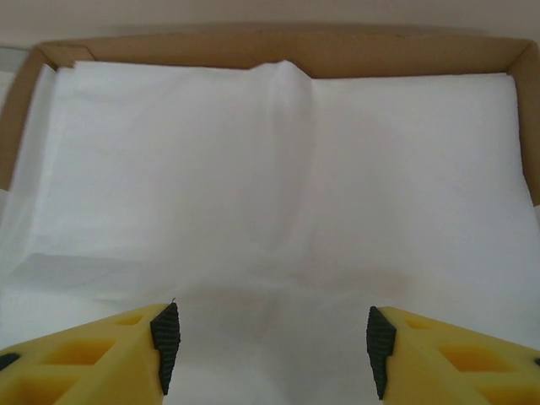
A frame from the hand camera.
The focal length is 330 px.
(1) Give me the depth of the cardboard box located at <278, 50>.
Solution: ~0.147 m
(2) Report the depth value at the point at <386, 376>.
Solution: ~0.081 m
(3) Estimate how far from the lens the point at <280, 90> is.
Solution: ~0.142 m
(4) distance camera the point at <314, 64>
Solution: ~0.148 m
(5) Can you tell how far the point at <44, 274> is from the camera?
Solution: ~0.120 m
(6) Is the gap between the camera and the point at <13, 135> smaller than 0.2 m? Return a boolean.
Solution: True
